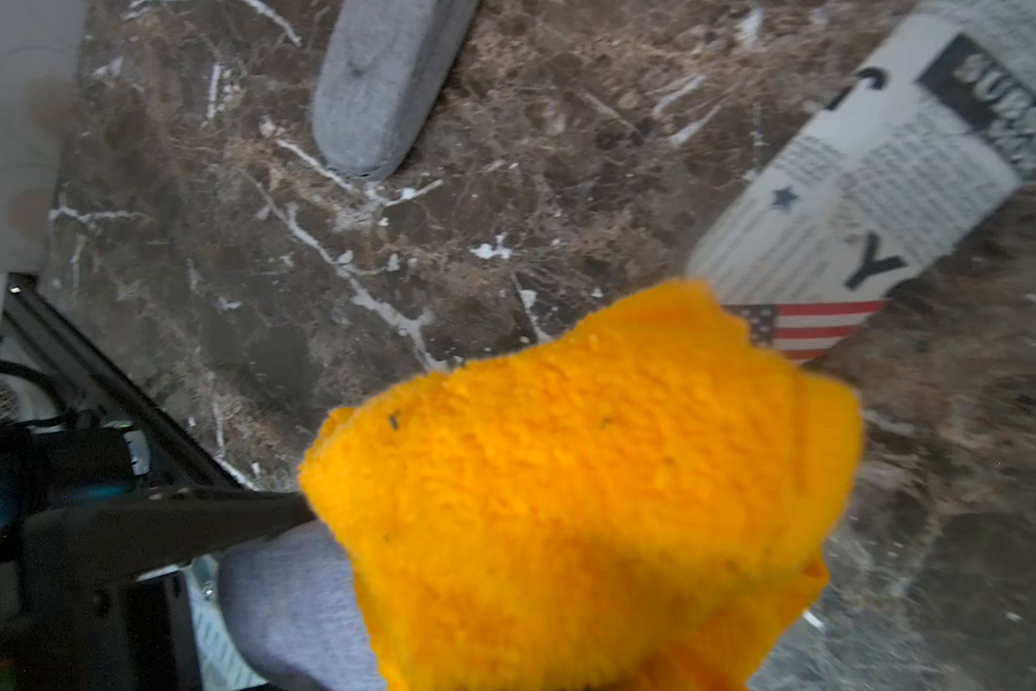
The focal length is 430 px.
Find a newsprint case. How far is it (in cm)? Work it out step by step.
Pixel: (864, 186)
Edges: (853, 78), (982, 220)
Apparent size = sqrt((982 - 853)**2 + (220 - 78)**2) = 192 px
Real size ~ 5.8 cm
Depth = focal length * real size / apparent size = 430 * 5.8 / 192 = 13.0 cm
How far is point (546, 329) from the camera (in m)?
0.222
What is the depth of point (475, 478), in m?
0.069
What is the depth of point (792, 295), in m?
0.151
